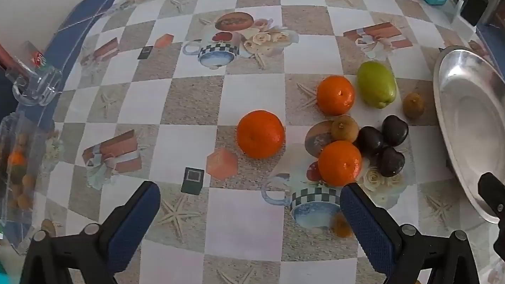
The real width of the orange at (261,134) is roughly 1.6 in.
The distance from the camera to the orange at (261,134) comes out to 6.7 in.
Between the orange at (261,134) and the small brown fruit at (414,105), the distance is 6.3 in.
